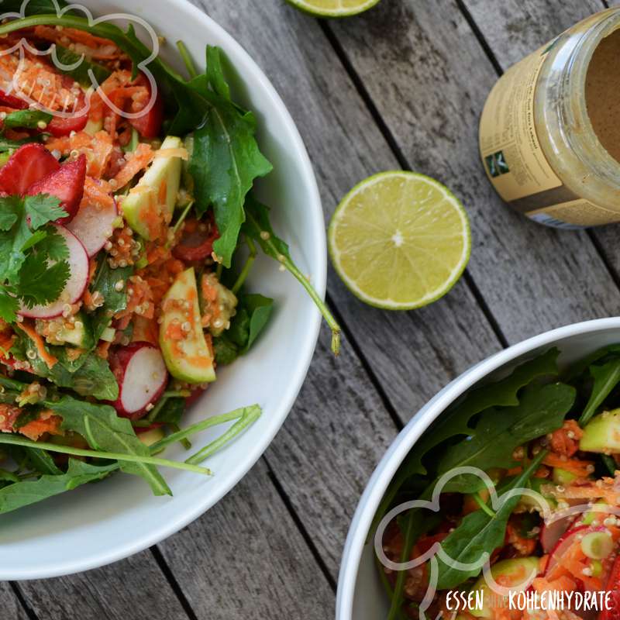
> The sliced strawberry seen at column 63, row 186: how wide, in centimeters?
1.5 centimeters
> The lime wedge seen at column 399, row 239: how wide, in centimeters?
5.0 centimeters
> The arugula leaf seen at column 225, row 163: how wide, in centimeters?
2.6 centimeters
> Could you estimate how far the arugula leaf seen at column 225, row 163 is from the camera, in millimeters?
333 millimeters
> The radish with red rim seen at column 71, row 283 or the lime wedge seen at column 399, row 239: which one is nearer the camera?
The radish with red rim
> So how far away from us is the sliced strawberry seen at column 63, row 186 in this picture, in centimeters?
30.3 centimeters
